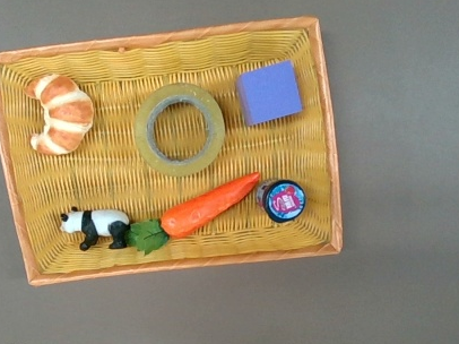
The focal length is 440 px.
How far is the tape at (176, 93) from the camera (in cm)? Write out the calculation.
True span ~ 10.9 cm
Opposite edges: (179, 84), (179, 175)
Span in the image = 175 - 84 = 91 px
Distance from the camera = focal length * true span / span in the image = 440 * 10.9 / 91 = 52.7 cm
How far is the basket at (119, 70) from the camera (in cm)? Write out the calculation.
True span ~ 39.7 cm
Opposite edges: (4, 171), (334, 132)
Span in the image = sqrt((334 - 4)**2 + (171 - 132)**2) = 332 px
Distance from the camera = focal length * true span / span in the image = 440 * 39.7 / 332 = 52.6 cm
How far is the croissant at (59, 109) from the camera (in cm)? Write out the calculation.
True span ~ 9.4 cm
Opposite edges: (56, 75), (65, 153)
Span in the image = sqrt((65 - 56)**2 + (153 - 75)**2) = 79 px
Distance from the camera = focal length * true span / span in the image = 440 * 9.4 / 79 = 52.4 cm
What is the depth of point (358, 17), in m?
0.562
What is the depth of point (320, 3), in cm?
56.0
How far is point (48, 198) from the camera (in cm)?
57.9
